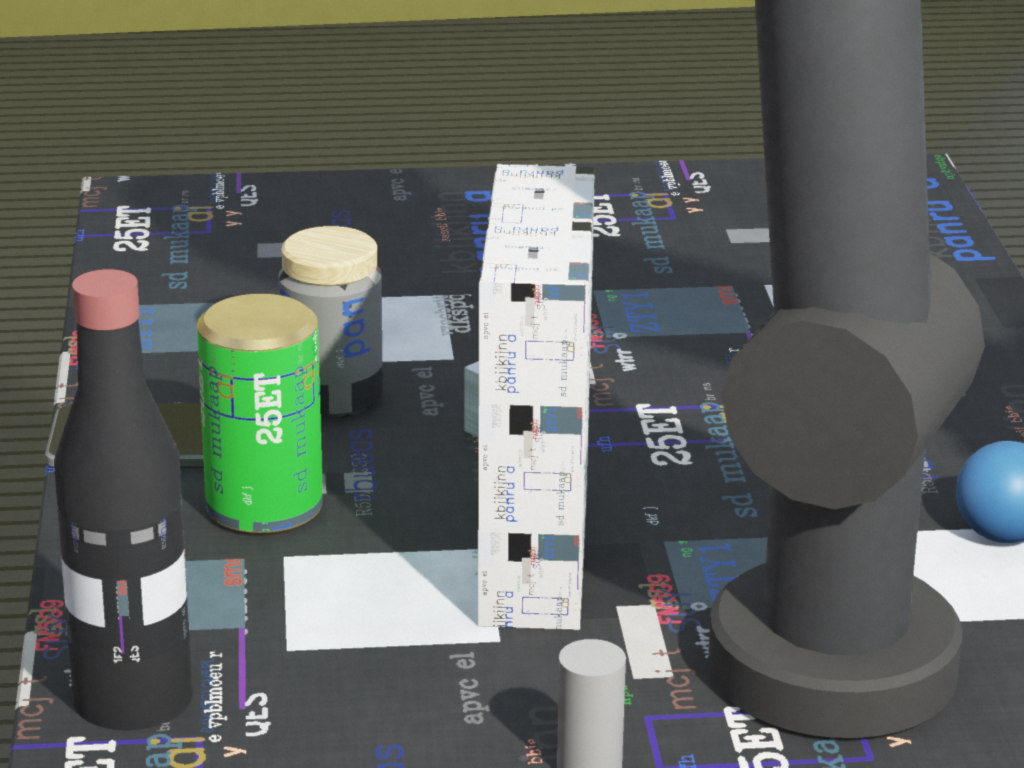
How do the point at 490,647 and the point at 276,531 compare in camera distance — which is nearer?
the point at 490,647

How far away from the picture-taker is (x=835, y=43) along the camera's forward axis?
3.876ft

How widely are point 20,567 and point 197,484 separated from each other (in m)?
1.479

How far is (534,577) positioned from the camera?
54.62 inches

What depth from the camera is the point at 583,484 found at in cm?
136.7

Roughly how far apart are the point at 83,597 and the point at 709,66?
320.3 centimetres

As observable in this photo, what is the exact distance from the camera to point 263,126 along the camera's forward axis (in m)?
4.129

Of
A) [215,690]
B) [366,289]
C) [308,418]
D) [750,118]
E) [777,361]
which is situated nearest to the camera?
[777,361]

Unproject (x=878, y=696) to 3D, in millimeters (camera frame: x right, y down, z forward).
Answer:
(180, 153, 1300)

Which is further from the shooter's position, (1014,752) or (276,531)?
(276,531)

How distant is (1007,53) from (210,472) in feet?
10.469

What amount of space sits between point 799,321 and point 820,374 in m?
0.028

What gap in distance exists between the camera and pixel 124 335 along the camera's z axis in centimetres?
123.7

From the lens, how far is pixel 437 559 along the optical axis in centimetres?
146.4

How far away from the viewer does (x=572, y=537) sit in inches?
54.13

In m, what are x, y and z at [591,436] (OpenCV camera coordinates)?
(0.048, 0.031, 1.592)

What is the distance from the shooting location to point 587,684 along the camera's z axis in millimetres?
1252
